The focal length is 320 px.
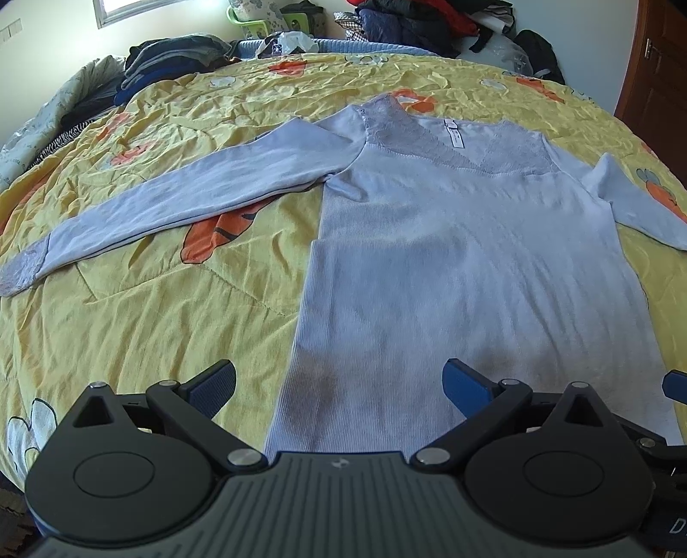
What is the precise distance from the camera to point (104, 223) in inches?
10.64

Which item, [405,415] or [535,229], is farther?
[535,229]

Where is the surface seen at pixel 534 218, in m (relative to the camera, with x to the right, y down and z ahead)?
(0.178, -0.062, 0.250)

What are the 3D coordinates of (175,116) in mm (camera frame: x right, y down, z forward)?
(-279, -289, 441)

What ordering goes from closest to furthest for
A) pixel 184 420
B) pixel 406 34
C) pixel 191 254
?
pixel 184 420
pixel 191 254
pixel 406 34

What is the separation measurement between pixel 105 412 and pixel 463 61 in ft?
3.018

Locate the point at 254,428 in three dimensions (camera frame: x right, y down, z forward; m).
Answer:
(-0.047, 0.079, 0.161)

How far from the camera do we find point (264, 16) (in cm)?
153.5

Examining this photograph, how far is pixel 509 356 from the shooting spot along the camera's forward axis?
0.570 feet

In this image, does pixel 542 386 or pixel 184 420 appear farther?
pixel 542 386

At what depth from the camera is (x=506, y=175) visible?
29.6cm

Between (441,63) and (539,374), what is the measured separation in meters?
0.741

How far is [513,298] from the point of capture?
19.7 centimetres

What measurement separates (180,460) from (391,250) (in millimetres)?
190

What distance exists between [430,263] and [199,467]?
7.65 inches

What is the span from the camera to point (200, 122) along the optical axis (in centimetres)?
39.8

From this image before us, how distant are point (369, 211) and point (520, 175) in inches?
7.40

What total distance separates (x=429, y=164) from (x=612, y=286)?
213 millimetres

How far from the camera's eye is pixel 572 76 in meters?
1.281

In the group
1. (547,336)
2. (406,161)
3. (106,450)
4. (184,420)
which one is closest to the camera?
(106,450)

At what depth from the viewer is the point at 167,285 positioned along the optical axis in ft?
0.719

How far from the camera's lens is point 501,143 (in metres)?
0.343

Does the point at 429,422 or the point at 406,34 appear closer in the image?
the point at 429,422
